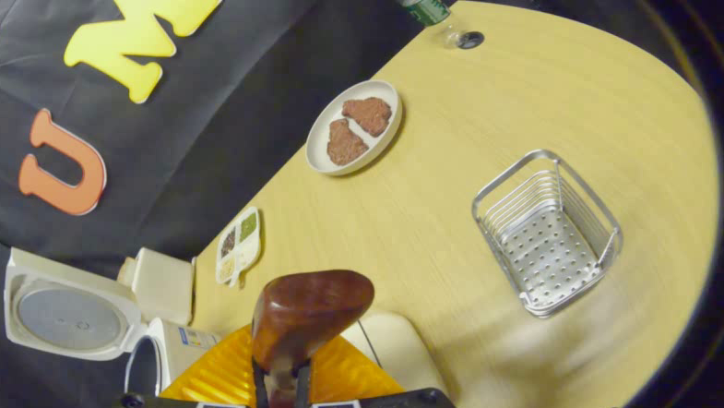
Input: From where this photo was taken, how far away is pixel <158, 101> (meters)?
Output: 0.542
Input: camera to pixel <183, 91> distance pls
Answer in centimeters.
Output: 55.3
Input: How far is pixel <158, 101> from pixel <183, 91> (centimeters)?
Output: 7.1
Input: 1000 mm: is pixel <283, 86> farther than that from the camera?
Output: No
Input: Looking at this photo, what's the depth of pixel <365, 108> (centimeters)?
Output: 50.6
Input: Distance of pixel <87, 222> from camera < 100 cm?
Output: Yes
